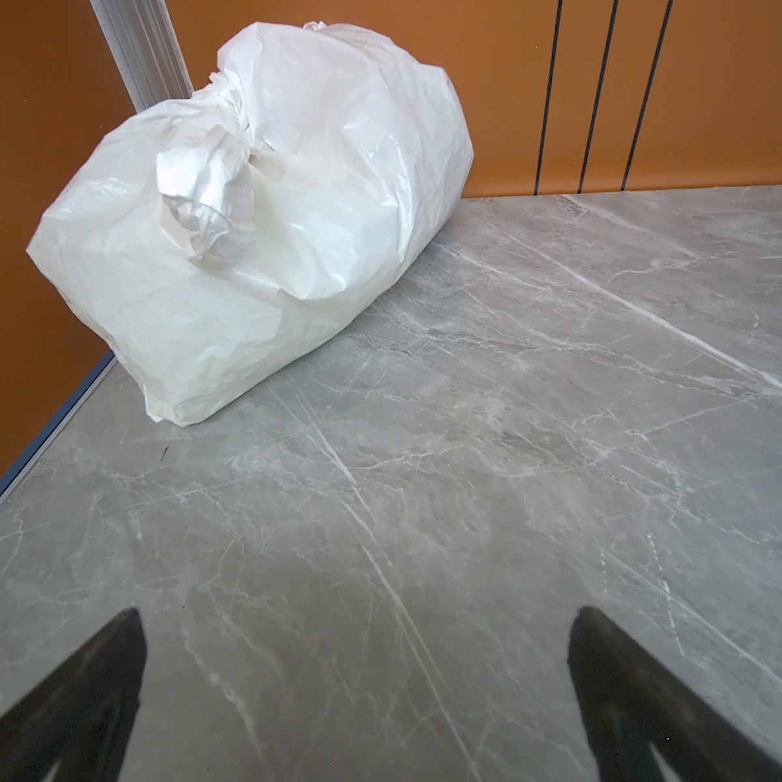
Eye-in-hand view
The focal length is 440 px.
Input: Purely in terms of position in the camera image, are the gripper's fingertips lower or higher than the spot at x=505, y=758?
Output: Higher.
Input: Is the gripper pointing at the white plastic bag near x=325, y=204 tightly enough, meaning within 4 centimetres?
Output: No
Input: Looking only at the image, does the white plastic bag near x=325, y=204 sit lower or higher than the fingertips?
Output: Higher.
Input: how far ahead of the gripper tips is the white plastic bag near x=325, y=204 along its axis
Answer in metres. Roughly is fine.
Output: Roughly 0.16 metres.
